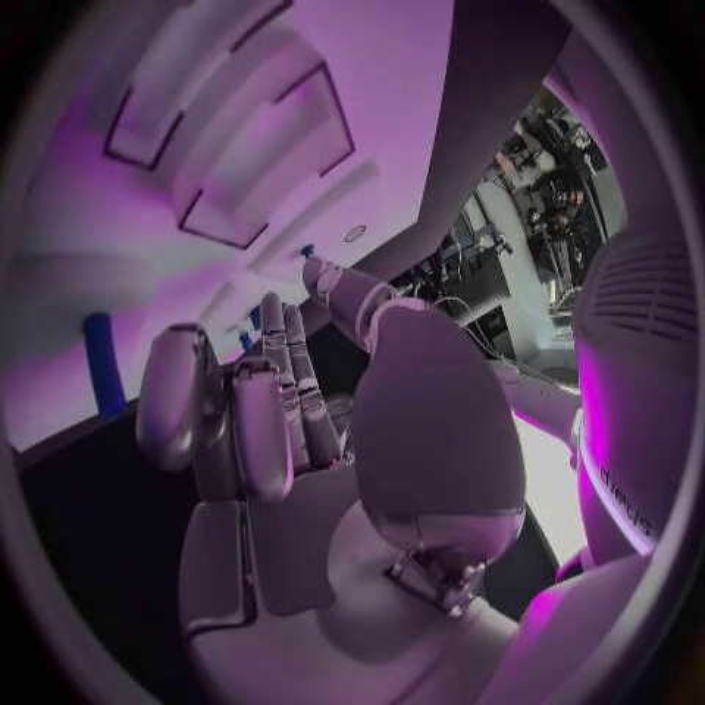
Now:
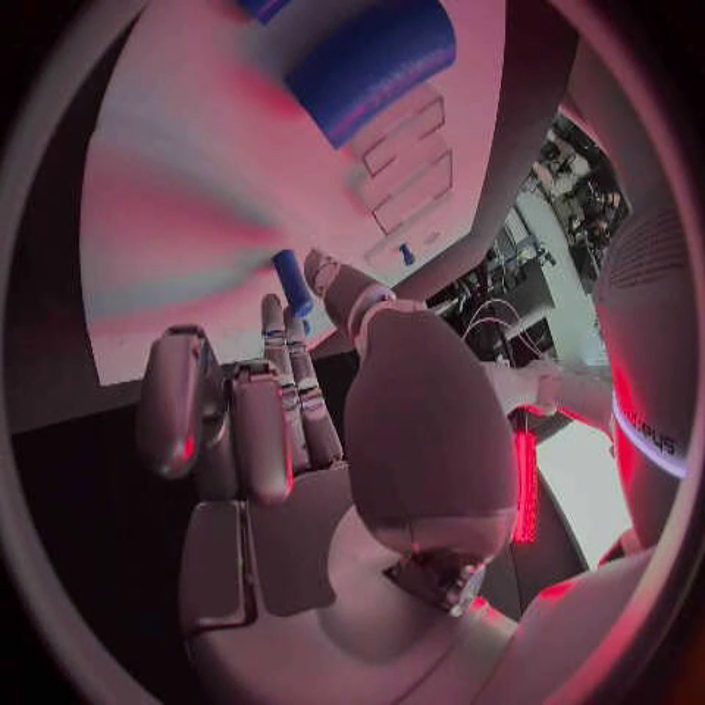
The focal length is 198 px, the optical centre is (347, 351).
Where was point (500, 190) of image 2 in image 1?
[456, 170]
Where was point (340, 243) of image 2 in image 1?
[197, 264]
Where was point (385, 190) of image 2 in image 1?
[207, 182]
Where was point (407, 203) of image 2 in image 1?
[268, 192]
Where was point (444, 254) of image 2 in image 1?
[384, 247]
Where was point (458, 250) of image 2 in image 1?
[404, 241]
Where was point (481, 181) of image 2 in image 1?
[427, 153]
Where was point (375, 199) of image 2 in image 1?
[196, 202]
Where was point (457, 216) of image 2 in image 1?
[394, 202]
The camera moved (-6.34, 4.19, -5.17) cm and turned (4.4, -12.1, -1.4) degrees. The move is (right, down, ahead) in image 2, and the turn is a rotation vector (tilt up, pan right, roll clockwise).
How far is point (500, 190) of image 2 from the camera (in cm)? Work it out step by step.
Same point in image 1: (456, 170)
Lens distortion: too large to triangulate
Depth by eye ≈ 20.1 cm
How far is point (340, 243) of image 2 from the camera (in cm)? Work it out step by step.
Same point in image 1: (197, 264)
Lens distortion: too large to triangulate
Depth by eye ≈ 17.0 cm
